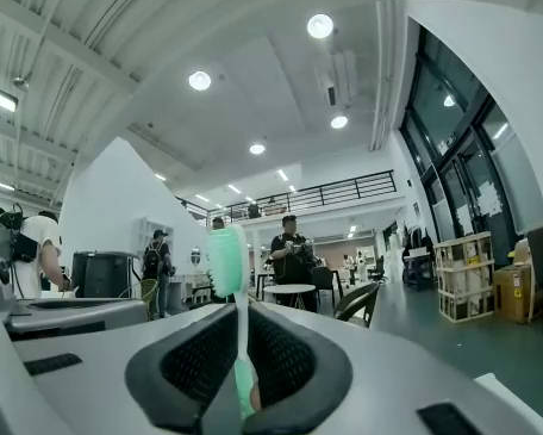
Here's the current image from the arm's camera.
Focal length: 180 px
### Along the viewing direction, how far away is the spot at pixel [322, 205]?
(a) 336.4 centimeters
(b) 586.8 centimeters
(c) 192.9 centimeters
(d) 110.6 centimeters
(b) 586.8 centimeters

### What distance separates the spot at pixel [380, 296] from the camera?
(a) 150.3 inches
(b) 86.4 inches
(a) 150.3 inches

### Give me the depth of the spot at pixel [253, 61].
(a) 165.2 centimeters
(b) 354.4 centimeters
(b) 354.4 centimeters

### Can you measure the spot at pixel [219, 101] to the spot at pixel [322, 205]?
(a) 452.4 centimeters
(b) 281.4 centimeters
(a) 452.4 centimeters

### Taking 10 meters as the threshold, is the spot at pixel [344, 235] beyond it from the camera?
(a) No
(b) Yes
(a) No

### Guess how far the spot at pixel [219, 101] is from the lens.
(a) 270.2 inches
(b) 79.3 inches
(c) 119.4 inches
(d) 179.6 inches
(d) 179.6 inches

